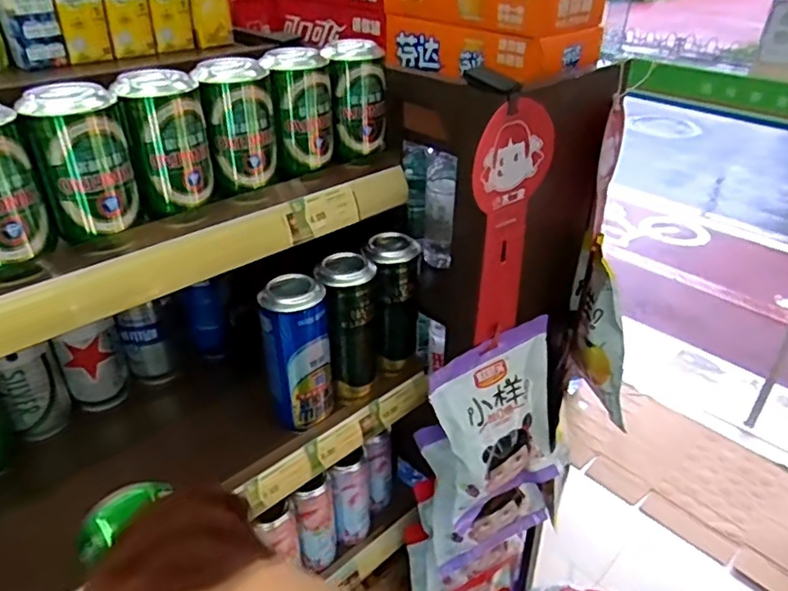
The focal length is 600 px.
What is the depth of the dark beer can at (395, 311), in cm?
69.2
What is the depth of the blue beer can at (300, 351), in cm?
61.0
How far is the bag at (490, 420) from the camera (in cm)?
73.0
